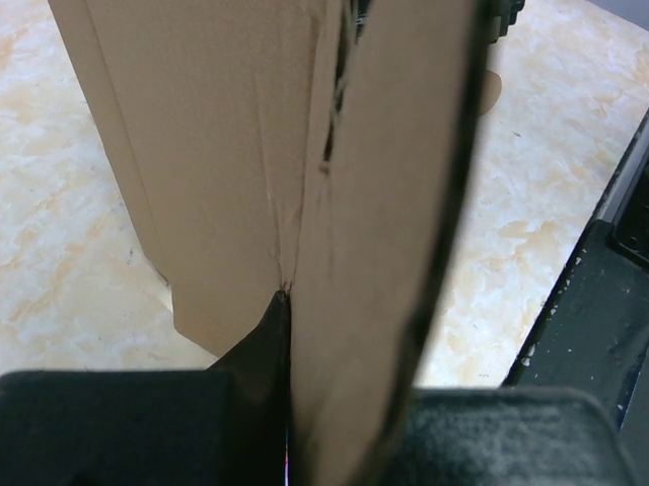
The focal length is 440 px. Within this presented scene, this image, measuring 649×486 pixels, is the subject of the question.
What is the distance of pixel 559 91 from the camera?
440 mm

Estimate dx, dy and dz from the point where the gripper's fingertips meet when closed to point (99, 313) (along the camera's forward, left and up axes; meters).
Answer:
(0.103, 0.124, -0.023)

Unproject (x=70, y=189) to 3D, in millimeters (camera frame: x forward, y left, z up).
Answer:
(289, 175, 37)

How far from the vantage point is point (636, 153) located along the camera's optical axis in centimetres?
40.9

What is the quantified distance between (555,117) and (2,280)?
46.3 centimetres

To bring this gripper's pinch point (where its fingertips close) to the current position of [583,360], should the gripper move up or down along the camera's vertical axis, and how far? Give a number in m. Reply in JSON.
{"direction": "down", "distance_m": 0.057}

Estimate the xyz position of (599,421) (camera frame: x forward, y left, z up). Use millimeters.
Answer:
(33, -20, -13)

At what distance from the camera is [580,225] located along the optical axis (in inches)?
14.00

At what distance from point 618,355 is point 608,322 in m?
0.023

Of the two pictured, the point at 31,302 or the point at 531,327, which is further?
the point at 531,327

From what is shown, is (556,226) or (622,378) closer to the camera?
(622,378)

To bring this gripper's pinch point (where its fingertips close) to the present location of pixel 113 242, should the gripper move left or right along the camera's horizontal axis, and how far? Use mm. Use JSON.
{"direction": "left", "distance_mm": 128}

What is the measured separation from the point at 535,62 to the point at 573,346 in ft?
1.003

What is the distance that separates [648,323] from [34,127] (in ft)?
1.511

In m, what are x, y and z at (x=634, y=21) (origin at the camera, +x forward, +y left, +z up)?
(0.557, -0.379, 0.272)

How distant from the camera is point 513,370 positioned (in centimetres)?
28.2

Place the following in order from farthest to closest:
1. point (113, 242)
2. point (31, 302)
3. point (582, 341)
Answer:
point (582, 341) → point (113, 242) → point (31, 302)

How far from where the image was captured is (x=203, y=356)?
25.1 centimetres

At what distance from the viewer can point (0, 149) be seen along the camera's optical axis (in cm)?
29.5

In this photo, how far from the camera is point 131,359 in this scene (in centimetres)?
24.2

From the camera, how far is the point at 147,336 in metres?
0.250

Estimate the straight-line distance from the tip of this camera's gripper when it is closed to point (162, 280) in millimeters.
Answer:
151

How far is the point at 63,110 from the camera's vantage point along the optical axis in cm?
32.2

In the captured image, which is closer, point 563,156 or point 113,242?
point 113,242

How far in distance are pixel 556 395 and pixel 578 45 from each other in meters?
0.569

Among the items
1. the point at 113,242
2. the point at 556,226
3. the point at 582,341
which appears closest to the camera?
the point at 113,242

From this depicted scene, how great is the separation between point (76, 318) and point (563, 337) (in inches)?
12.16
